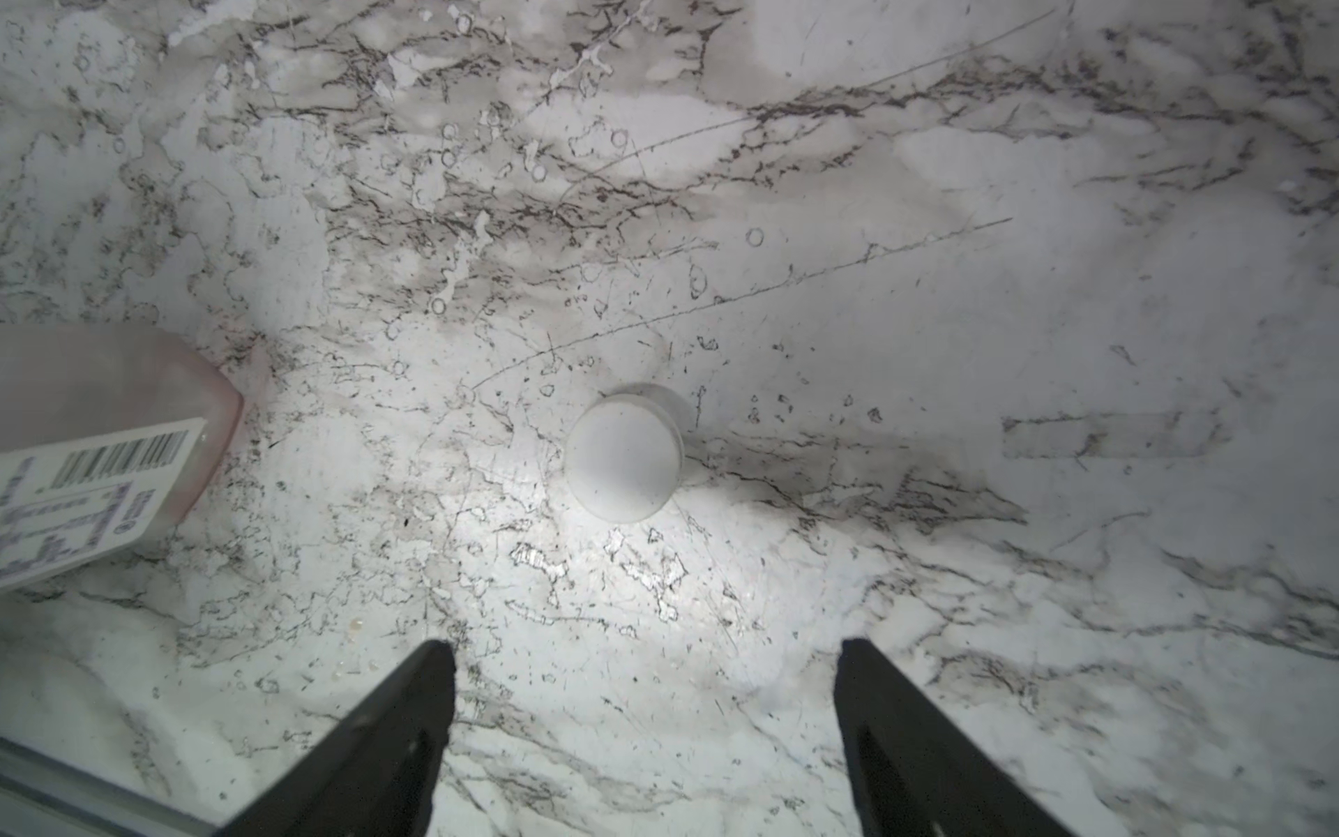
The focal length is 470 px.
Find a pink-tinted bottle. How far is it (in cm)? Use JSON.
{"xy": [118, 411], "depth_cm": 13.1}
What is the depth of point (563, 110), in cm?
15.3
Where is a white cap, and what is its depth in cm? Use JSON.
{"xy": [625, 446], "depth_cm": 14.9}
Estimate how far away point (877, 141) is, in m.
0.142
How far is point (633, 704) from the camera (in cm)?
17.2
